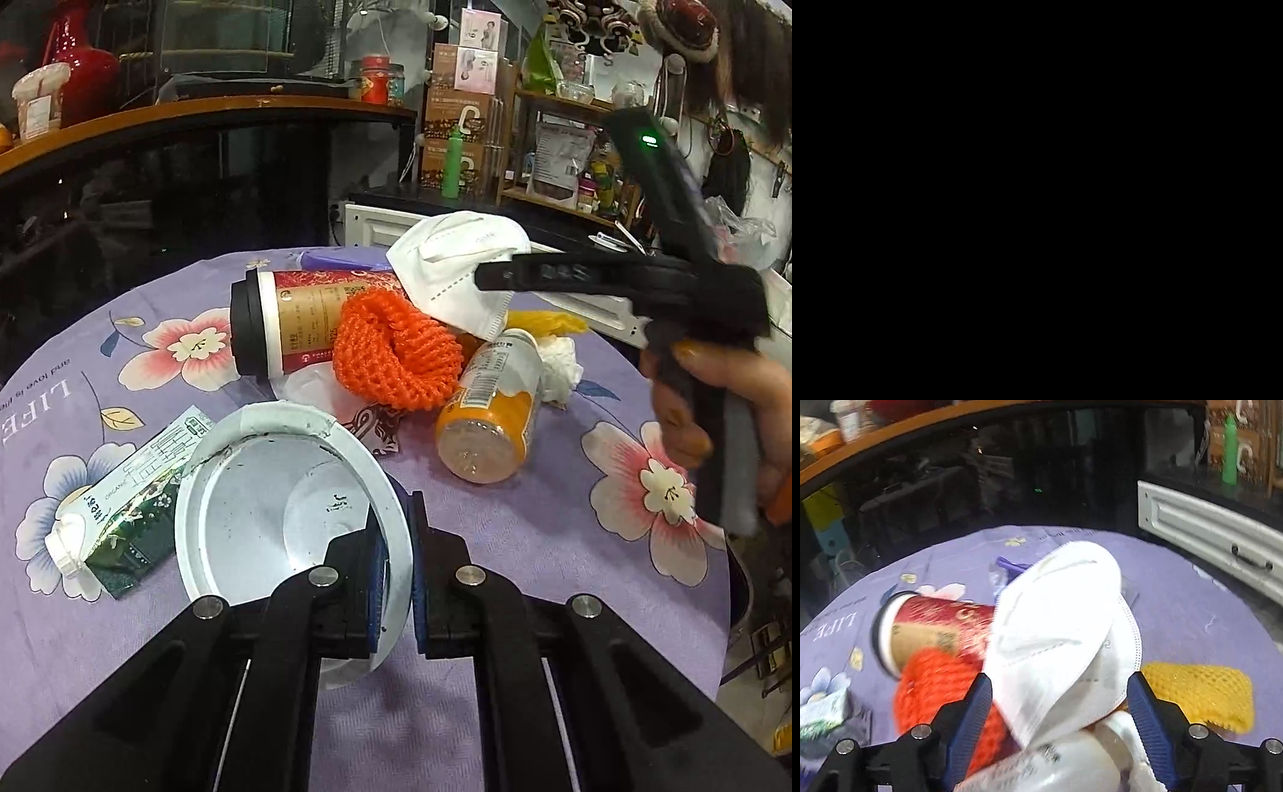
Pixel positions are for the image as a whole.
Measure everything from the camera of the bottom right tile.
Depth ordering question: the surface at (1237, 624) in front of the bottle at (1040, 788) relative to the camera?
No.
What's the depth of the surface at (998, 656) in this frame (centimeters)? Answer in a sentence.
The distance from the camera to the surface at (998, 656) is 16.6 centimeters.
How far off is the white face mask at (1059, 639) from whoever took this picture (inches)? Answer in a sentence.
The distance between the lens and the white face mask at (1059, 639) is 5.0 inches.
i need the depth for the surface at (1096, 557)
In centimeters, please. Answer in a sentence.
The range from the camera to the surface at (1096, 557) is 14.9 centimeters.
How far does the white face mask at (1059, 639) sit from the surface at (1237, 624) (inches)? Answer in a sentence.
As the crow flies, the surface at (1237, 624) to the white face mask at (1059, 639) is 9.4 inches.
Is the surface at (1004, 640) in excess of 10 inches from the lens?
No.
